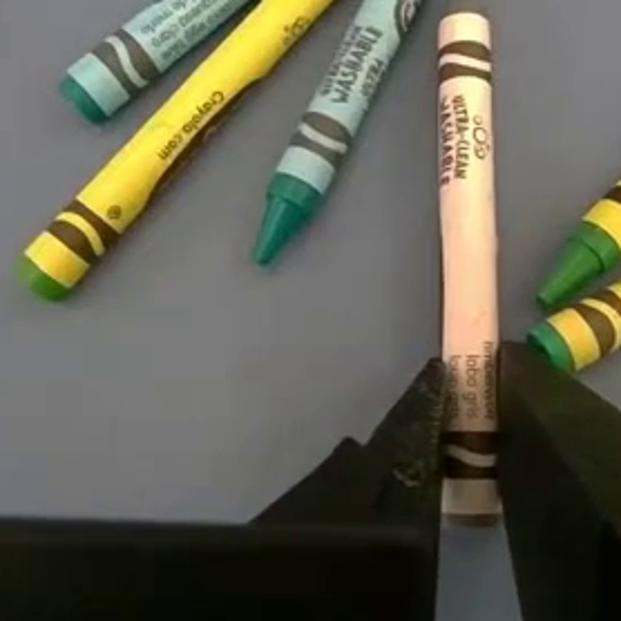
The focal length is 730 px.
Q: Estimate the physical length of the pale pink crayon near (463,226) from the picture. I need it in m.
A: roughly 0.072 m
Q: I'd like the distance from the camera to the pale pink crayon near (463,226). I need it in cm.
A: roughly 9.8 cm
